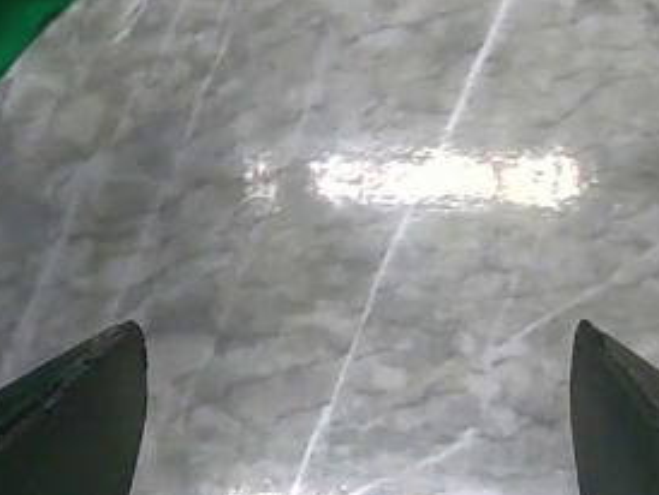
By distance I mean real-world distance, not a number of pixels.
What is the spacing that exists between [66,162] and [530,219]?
0.148 metres

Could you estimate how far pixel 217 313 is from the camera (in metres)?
0.272

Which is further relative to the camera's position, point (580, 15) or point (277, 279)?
point (277, 279)

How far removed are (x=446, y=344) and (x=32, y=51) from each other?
0.166m

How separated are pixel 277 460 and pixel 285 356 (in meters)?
0.028

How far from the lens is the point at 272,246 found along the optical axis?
265 mm

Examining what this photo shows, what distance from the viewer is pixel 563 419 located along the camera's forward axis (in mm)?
227

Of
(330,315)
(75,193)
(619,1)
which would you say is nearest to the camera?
(619,1)

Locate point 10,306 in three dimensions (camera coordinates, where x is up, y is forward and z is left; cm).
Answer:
(-1.9, 30.6, 10.1)

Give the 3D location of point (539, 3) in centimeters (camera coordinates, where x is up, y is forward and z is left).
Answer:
(6.2, 23.6, -5.3)

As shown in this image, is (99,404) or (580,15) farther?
(580,15)

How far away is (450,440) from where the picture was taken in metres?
0.239

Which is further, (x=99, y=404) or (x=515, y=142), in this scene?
(x=515, y=142)

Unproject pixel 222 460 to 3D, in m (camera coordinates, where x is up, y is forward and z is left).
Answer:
(-0.060, 0.268, 0.030)

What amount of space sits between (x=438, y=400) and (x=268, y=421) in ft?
0.165

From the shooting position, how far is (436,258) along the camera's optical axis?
0.799 ft

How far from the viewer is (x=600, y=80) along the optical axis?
0.747 feet

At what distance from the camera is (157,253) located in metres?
0.282

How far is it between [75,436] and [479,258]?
0.456 feet

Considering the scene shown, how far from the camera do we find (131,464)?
14.5cm

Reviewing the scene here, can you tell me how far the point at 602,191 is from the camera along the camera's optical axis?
226 mm

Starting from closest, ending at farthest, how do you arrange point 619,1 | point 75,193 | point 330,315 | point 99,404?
point 99,404, point 619,1, point 330,315, point 75,193

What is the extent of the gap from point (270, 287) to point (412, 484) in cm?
6.6
